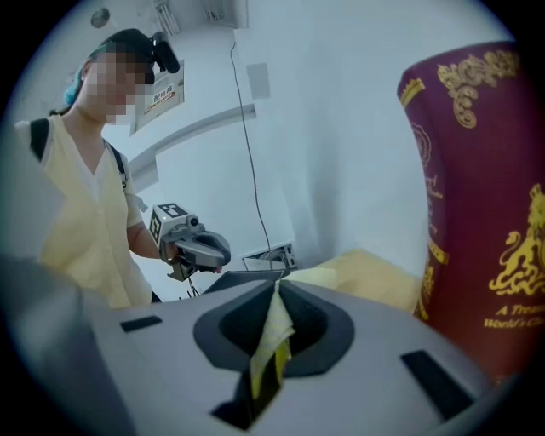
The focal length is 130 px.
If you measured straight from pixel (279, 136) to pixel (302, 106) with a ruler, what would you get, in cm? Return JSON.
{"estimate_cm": 29.0}
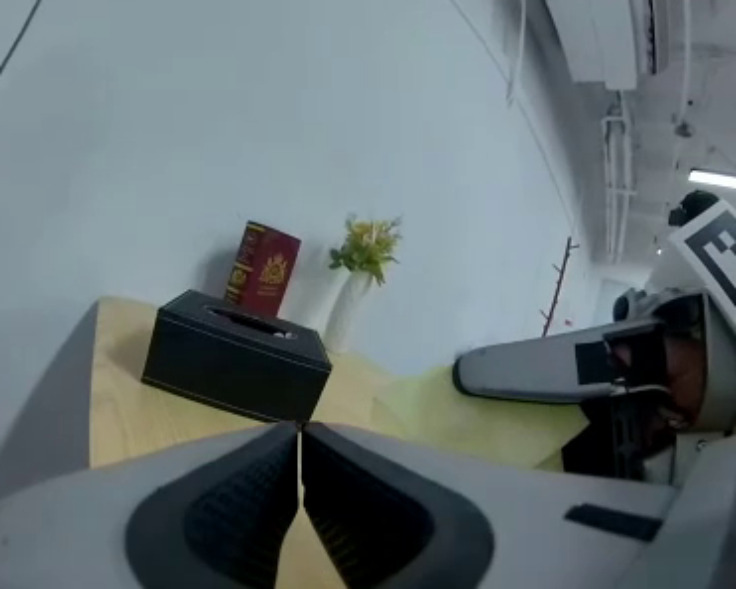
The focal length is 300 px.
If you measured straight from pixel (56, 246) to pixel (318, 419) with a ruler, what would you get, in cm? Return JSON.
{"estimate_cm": 52.9}
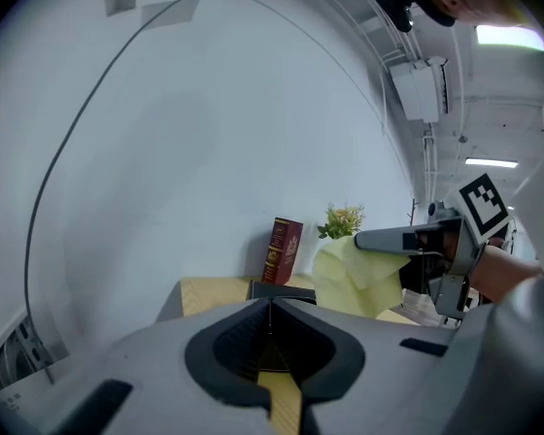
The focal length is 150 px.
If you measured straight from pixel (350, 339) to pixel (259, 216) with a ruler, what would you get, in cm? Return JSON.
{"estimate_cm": 44.7}
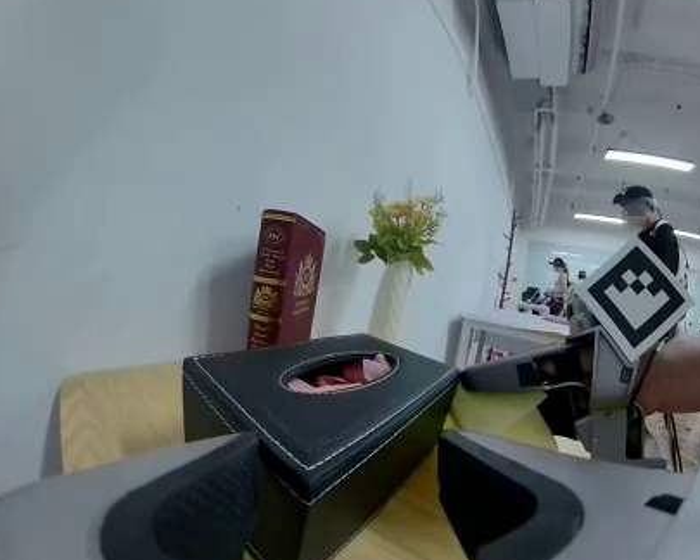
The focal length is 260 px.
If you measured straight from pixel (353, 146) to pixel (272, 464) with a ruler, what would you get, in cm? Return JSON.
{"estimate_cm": 61.6}
